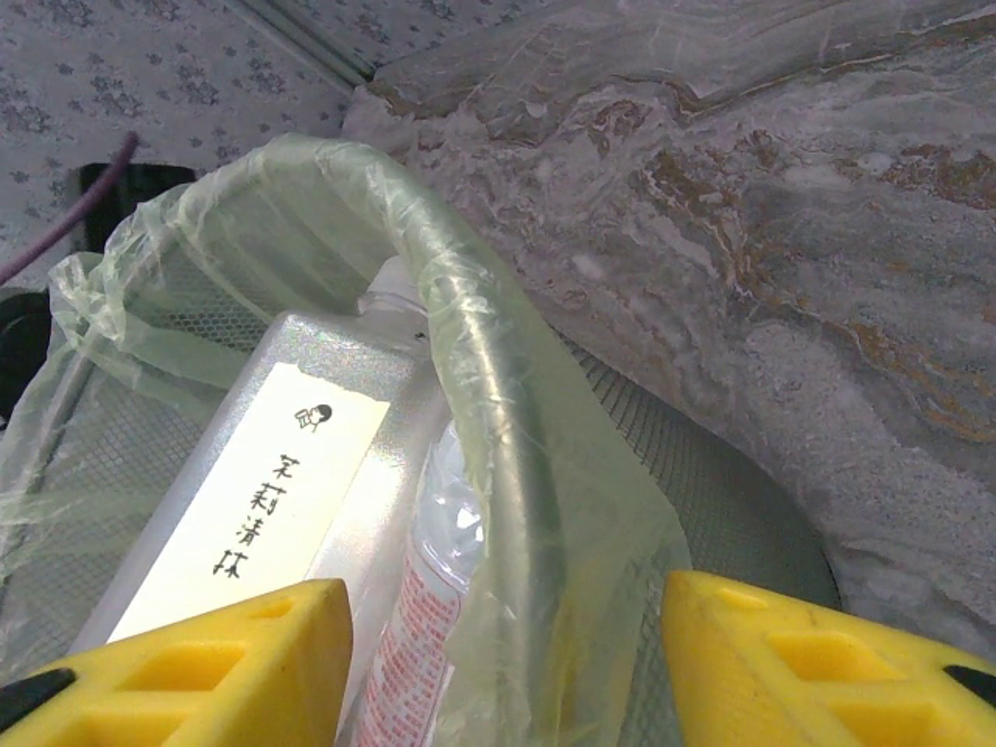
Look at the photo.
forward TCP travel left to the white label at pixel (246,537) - 0.04 m
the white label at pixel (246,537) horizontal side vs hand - Left
